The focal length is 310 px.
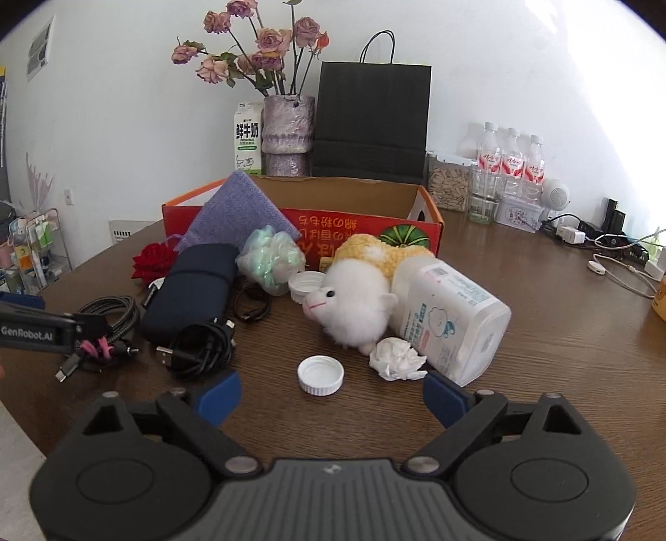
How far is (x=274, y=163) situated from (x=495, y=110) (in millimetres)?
576

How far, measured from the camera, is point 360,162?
2.132 ft

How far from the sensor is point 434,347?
19.8 cm

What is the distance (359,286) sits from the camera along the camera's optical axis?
22.6 centimetres

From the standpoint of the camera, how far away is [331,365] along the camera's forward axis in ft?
0.688

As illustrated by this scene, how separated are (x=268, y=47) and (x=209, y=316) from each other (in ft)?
1.930

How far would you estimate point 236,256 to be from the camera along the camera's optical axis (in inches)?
11.99

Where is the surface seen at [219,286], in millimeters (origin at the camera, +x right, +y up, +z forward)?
(-100, 12, 258)

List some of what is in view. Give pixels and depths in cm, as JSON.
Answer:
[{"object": "plush sheep", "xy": [354, 300], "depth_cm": 21.8}, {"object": "open red-and-orange cardboard box", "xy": [354, 221], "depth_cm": 30.3}, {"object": "tissue pack", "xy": [450, 316], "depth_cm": 18.4}, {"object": "white cap", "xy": [321, 375], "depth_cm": 20.2}, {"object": "black paper bag", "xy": [371, 121], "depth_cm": 59.9}, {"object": "crumpled tissue", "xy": [396, 358], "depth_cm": 20.3}]

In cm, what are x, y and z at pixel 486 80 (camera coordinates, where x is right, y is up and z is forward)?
(37.7, 54.1, 54.9)

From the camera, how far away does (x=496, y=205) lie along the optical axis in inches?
22.67

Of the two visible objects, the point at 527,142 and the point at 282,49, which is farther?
the point at 527,142

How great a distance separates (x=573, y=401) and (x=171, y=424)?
0.266m

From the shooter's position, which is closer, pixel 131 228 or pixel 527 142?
pixel 527 142

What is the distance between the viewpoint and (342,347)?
0.239m

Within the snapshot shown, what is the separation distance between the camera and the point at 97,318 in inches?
7.06

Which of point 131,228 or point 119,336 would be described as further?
point 131,228

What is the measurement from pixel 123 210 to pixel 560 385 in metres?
1.426
